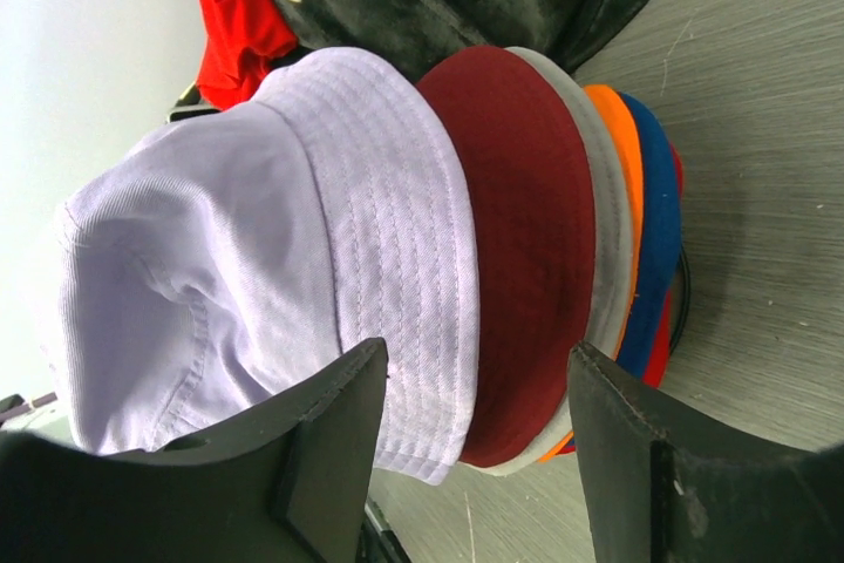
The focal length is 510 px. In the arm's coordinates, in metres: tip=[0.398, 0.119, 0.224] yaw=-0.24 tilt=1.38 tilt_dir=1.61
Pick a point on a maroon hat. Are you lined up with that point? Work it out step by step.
Maroon hat: at (498, 106)
Spot straight below the gripper: (806, 403)
Error right in the image ≈ -0.031 m
Error up in the image ≈ 0.127 m
Image right, in the arm's axes = (cos(yaw), sin(yaw)) = (cos(-0.24), sin(-0.24)) = (0.971, -0.238)
Image up, in the arm's axes = (-sin(yaw), cos(yaw)) = (0.238, 0.971)
Move = error right × image right + error up × image up = -0.031 × (0.971, -0.238) + 0.127 × (0.238, 0.971) = (0.000, 0.131) m
New position = tip + move = (0.398, 0.119) + (0.000, 0.131) = (0.398, 0.250) m
Distance to move = √(0.000² + 0.131²) = 0.131 m
Lined up (within 0.02 m)? 0.131 ≥ 0.02, so no
